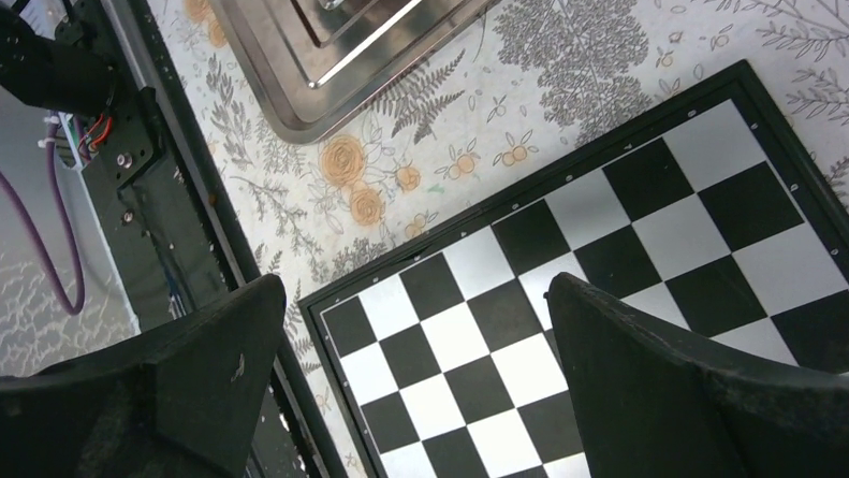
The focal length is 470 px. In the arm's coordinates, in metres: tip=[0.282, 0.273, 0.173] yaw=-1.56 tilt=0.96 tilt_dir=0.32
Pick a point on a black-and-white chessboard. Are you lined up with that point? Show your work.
Black-and-white chessboard: pixel (687, 214)
Going straight down, the gripper lands at: (514, 260)
Error right in the image ~ 0.093 m
Error up in the image ~ 0.026 m
Image right, in the arm's axes = (cos(yaw), sin(yaw)) = (cos(-1.56), sin(-1.56)) = (0.011, -1.000)
Image up, in the arm's axes = (-sin(yaw), cos(yaw)) = (1.000, 0.011)
Move = error right * image right + error up * image up = 0.093 * (0.011, -1.000) + 0.026 * (1.000, 0.011) = (0.027, -0.093) m
New position = tip + move = (0.282, 0.273) + (0.027, -0.093) = (0.309, 0.180) m
Distance to move = sqrt(0.027**2 + (-0.093)**2) = 0.097 m
Lined up (within 0.02 m)? 0.097 >= 0.02, so no
